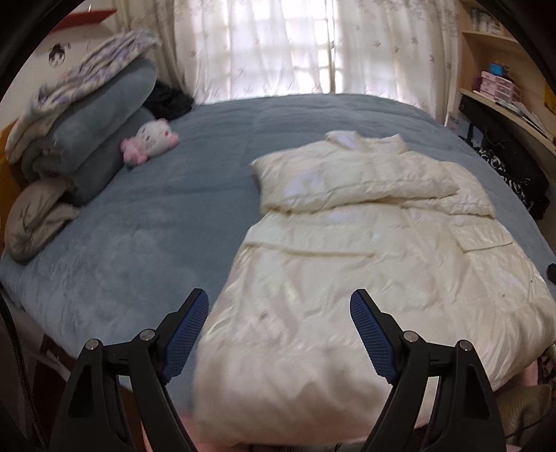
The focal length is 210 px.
Q1. dist the surface at (207,347) to the surface at (325,93)?
A1. about 143.0 cm

Q2. is the surface at (325,93) nearer to camera compared to the surface at (346,148)
A2. no

Q3. Which is more close to camera, the surface at (302,332) or the surface at (276,172)?
A3. the surface at (302,332)

Q4. How much distance separates the camera from the surface at (207,361)?
A4. about 16.3 cm

